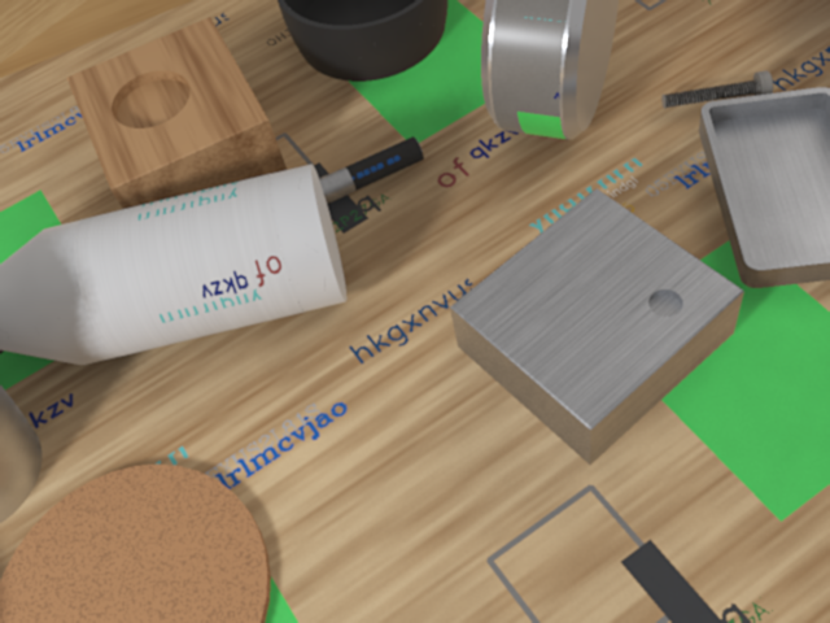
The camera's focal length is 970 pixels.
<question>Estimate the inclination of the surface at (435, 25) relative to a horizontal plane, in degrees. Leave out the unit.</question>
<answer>83</answer>
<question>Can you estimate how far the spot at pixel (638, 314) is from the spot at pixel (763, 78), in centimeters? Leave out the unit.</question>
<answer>13.2</answer>
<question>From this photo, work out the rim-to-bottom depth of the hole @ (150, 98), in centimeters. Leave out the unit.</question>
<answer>0.5</answer>
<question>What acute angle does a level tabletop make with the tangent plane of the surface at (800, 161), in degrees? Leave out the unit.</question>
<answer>0</answer>
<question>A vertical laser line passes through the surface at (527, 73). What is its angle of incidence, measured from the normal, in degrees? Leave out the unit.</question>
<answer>73</answer>
